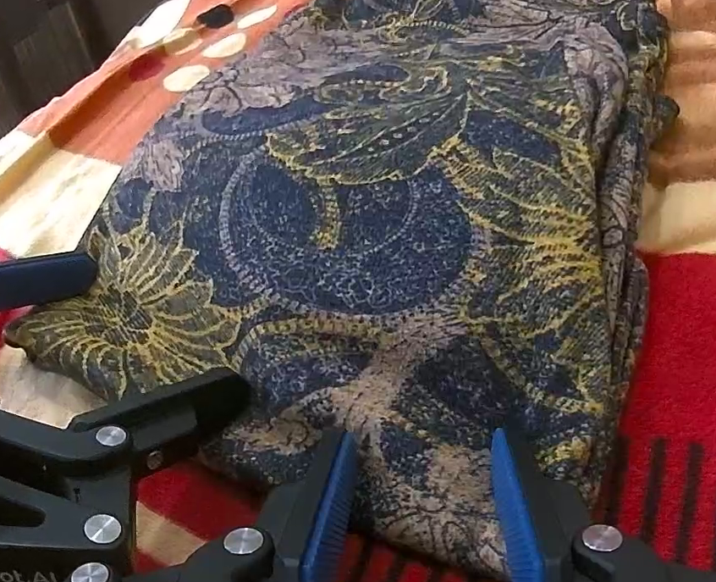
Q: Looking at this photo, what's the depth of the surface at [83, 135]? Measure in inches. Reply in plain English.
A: By my estimate, the surface at [83, 135] is 12.5 inches from the camera.
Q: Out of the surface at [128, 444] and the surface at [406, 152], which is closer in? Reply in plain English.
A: Of the surface at [128, 444] and the surface at [406, 152], the shallower in depth is the surface at [128, 444].
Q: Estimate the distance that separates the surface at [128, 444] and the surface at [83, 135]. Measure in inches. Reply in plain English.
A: The actual distance between the surface at [128, 444] and the surface at [83, 135] is close to 11.5 inches.
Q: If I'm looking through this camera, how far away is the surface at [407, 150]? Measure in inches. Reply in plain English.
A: The depth of the surface at [407, 150] is 6.0 inches.
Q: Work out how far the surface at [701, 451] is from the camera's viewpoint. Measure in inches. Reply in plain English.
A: In this image, the depth of the surface at [701, 451] is roughly 4.1 inches.
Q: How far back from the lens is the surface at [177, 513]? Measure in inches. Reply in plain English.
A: The z-distance from the camera to the surface at [177, 513] is 5.0 inches.
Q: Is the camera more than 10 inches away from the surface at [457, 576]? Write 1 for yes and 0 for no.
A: 0
